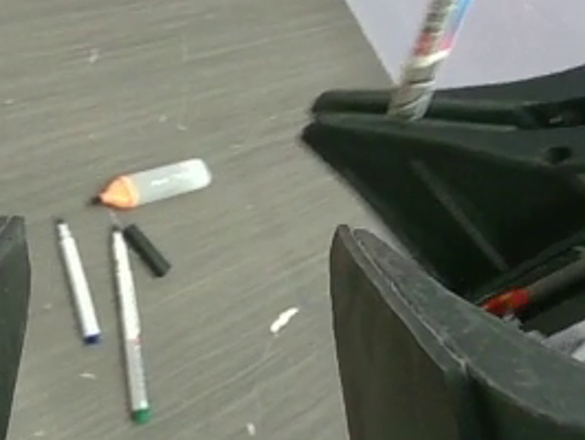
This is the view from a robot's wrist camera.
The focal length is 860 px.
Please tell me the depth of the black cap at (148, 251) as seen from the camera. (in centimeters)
I'd estimate 59.9 centimeters.
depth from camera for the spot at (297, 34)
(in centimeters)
The depth is 81.4 centimeters.
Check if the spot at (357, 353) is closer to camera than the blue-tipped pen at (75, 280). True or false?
True.
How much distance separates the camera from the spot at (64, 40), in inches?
25.0 inches.
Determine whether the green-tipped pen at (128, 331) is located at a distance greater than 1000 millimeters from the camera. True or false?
False.
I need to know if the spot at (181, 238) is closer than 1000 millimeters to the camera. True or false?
True.
